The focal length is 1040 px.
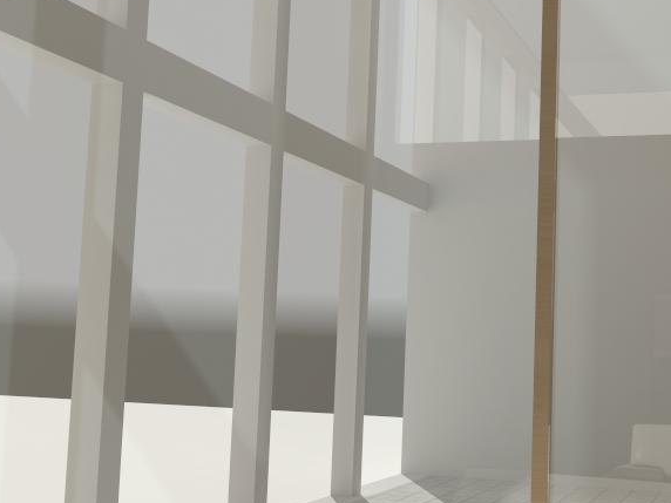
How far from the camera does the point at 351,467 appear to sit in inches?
132

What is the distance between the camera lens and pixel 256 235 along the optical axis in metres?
3.58

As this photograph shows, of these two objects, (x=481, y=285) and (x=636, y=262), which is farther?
(x=481, y=285)

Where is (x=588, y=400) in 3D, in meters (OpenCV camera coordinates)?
(0.75, 0.45, 3.05)

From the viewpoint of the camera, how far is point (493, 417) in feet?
10.5

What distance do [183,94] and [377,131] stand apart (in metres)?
0.76

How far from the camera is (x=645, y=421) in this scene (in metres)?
2.98

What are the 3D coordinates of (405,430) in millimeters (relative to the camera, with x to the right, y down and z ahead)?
(222, 569, 3299)

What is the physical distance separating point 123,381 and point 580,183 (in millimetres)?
1729

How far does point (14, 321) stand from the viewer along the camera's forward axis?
12.9 ft

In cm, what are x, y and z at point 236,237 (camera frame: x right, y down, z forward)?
(-34, -5, 361)

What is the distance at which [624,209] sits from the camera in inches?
121

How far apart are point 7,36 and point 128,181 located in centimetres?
80

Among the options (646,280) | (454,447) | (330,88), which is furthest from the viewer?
(330,88)

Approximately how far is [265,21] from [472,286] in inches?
47.0

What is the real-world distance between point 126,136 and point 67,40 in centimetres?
46

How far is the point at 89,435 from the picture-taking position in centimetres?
376

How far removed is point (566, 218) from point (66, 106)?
1919mm

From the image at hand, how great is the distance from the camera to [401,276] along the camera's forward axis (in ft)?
11.0

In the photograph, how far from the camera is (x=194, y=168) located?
3.70 m

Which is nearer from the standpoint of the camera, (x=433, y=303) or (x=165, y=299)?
(x=433, y=303)

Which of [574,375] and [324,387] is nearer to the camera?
[574,375]

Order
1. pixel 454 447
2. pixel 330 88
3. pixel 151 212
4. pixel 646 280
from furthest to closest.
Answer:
pixel 151 212 > pixel 330 88 > pixel 454 447 > pixel 646 280
